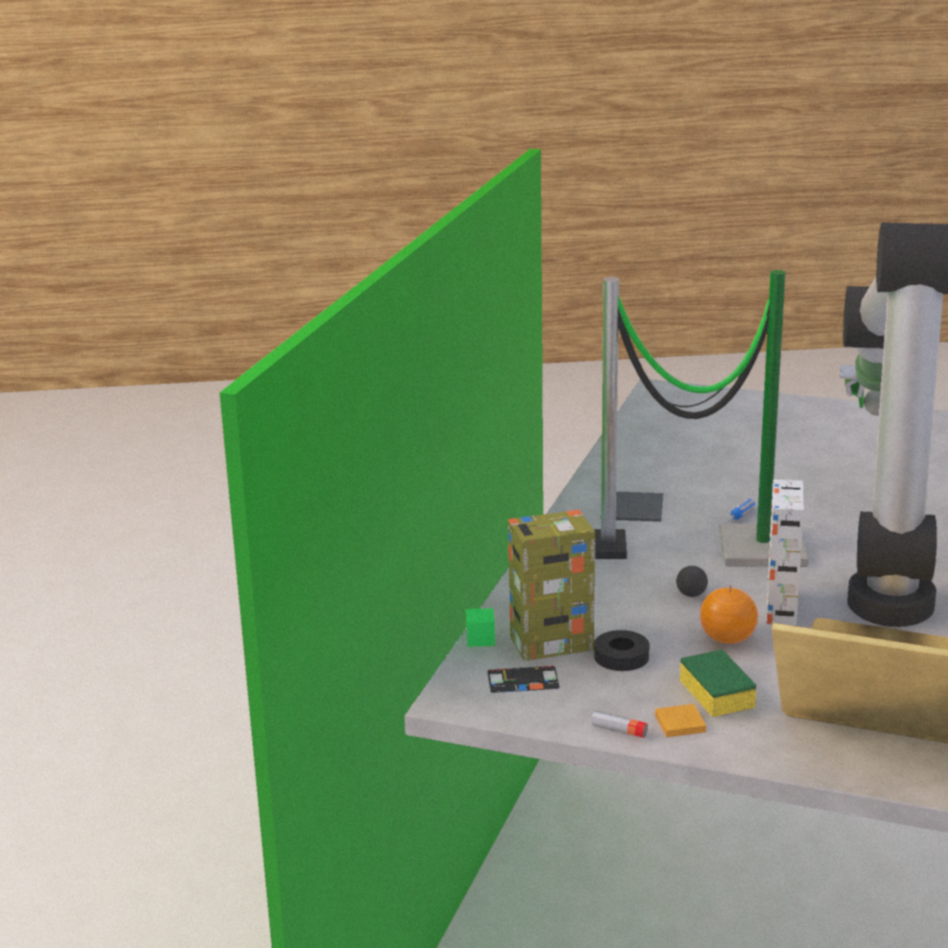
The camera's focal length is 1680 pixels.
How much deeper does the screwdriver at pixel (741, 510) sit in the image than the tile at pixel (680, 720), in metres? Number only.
0.49
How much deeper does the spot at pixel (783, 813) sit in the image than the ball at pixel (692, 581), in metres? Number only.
0.96
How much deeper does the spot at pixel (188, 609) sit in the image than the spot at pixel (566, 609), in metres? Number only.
1.86
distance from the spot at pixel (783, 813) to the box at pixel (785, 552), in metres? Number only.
1.20
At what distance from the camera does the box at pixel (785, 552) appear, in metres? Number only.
2.15
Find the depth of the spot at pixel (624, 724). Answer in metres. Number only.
1.96
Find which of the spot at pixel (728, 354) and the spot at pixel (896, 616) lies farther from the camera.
spot at pixel (728, 354)
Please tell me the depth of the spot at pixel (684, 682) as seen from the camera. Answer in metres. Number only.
2.06
